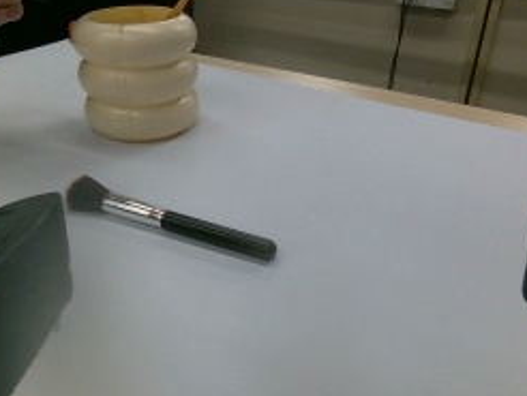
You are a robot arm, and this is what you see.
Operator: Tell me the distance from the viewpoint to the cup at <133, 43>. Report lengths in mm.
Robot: 356 mm
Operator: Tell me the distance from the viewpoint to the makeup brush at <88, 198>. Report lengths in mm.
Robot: 313 mm
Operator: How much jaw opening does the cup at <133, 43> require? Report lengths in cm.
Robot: 9.5 cm
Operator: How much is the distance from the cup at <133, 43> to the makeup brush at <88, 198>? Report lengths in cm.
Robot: 12.5 cm
